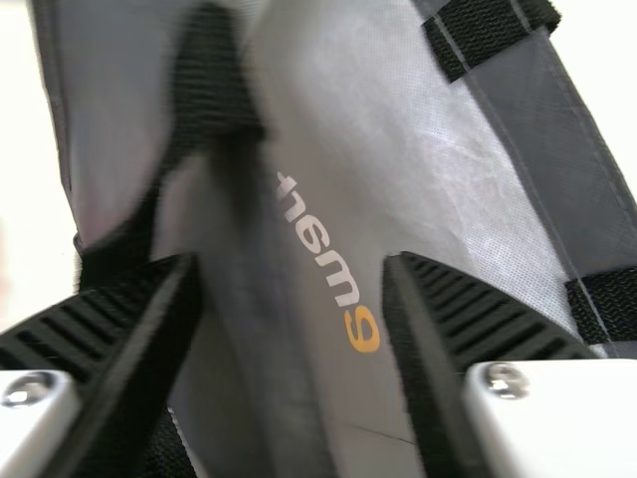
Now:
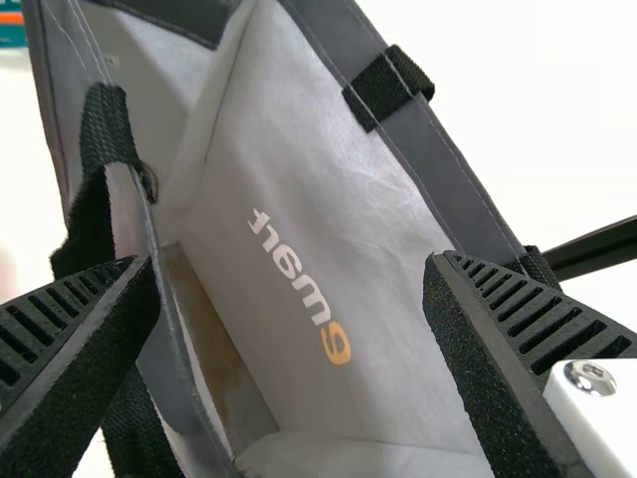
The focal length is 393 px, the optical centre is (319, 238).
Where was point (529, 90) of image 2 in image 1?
[600, 31]
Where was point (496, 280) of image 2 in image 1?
on the gripper
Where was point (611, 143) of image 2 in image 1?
out of view
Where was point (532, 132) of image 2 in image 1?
[598, 86]
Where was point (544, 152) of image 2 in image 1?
[610, 111]
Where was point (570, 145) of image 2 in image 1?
out of view
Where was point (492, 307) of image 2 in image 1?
on the gripper
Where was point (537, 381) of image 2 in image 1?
on the gripper
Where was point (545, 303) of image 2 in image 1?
on the gripper
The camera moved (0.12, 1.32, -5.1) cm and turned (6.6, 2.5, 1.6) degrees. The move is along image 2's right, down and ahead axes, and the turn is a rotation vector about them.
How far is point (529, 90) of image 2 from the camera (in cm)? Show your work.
In image 1: (600, 31)
Lens distortion: small
With the camera's turn undone = (600, 31) rotated by (-6.6, -2.5, -1.6) degrees = (557, 84)
Shift in x = 557 - 529 = 28 px
Pixels from centre = 557 - 319 = 238 px
Depth = (focal length · move right - pixels from centre · move ahead) / shift = (393 · 0.12 - 238 · (-5.1)) / 28 = (47.16 - (-1213.8)) / 28 = 1260.96 / 28 = 45.0 cm
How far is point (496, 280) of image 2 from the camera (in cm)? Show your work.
In image 1: it moves with the camera, so can't triangulate
Estimated depth ≈ 9.4 cm
